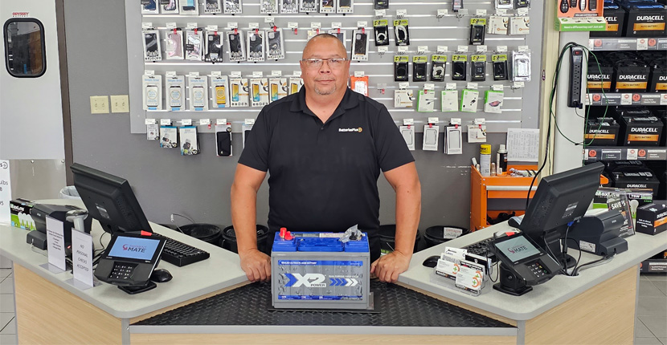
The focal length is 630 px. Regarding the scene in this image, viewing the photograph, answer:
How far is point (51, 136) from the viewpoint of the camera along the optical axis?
17.2ft

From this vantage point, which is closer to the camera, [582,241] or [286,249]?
[286,249]

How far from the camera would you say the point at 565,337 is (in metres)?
2.49

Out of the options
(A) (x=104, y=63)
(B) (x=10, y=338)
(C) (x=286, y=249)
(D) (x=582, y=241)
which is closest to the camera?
(C) (x=286, y=249)

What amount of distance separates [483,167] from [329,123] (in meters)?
2.21

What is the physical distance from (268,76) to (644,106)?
3207 mm

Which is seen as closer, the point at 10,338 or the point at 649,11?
the point at 10,338

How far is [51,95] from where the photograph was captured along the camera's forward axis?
17.0ft

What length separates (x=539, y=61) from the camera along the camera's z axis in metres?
4.84

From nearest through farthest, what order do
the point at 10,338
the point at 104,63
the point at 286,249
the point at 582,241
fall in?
1. the point at 286,249
2. the point at 582,241
3. the point at 10,338
4. the point at 104,63

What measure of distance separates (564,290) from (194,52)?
335 cm

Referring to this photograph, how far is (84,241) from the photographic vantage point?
2432 millimetres

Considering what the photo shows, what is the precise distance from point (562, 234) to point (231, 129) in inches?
113

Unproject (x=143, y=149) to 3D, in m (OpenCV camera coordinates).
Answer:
(-1.52, -0.18, 5.01)

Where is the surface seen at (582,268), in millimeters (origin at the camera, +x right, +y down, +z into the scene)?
(1065, 411, 2680)

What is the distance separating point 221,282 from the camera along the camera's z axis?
2.55 m

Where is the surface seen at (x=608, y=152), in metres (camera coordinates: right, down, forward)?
(2.22, -0.16, 5.05)

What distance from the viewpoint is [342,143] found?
118 inches

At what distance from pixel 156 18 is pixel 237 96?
0.86 m

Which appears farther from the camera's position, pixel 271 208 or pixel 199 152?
pixel 199 152

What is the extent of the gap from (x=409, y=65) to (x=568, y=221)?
8.11ft

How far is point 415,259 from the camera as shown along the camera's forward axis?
283cm

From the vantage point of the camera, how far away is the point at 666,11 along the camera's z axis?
4918 mm
